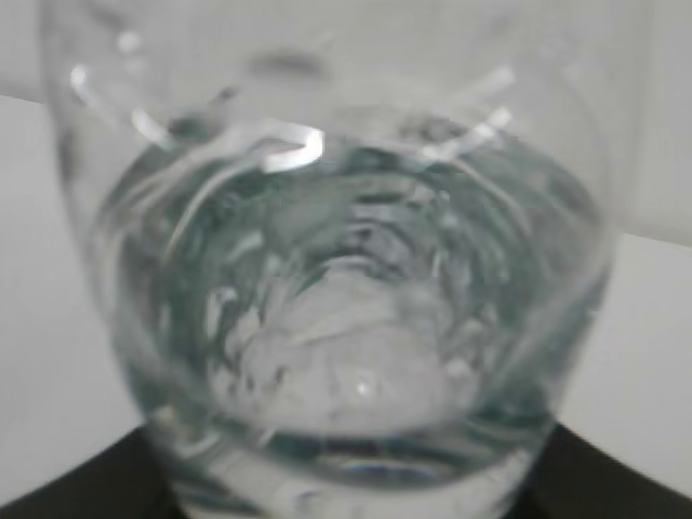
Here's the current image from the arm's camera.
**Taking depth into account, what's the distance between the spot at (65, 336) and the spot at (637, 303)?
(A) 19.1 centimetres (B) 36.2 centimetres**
(B) 36.2 centimetres

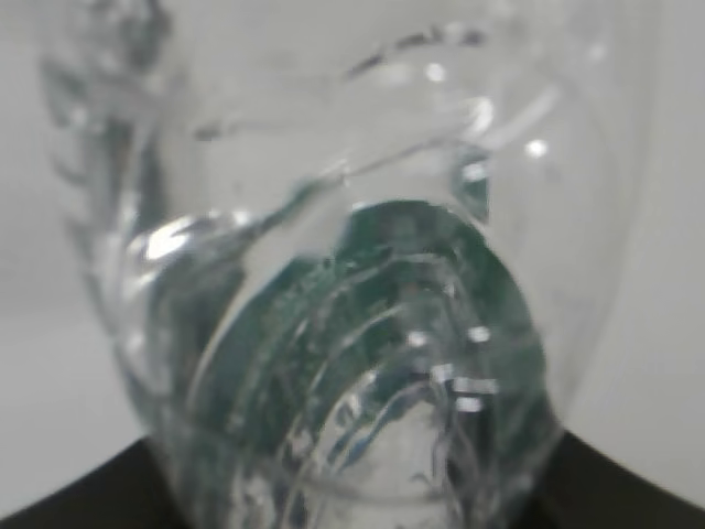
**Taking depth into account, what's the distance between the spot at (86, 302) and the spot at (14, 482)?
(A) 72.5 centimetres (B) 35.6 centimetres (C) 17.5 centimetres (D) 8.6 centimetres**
(D) 8.6 centimetres

